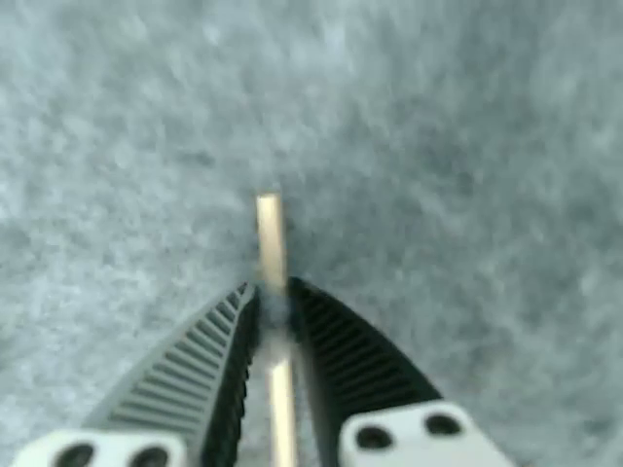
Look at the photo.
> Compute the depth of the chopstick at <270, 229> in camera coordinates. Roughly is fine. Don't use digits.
eleven centimetres
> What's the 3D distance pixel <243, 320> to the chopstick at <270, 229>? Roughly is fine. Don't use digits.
two centimetres
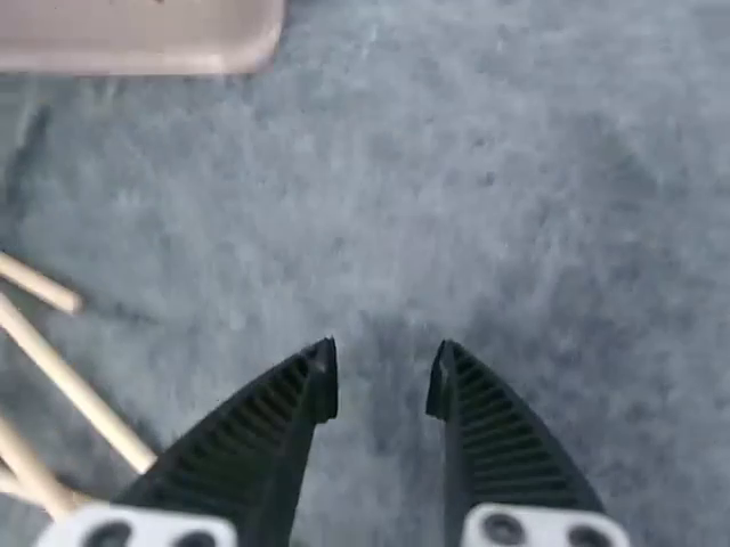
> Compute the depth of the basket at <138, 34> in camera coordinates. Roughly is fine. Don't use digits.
eighteen centimetres
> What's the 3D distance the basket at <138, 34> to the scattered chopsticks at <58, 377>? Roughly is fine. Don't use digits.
twelve centimetres
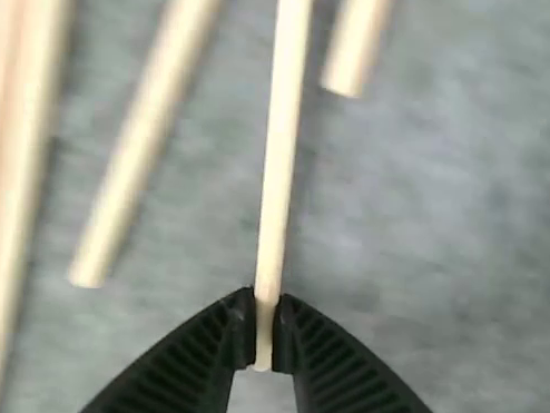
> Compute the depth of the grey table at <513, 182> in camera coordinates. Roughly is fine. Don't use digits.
eleven centimetres
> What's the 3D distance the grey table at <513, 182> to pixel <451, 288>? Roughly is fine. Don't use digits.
three centimetres
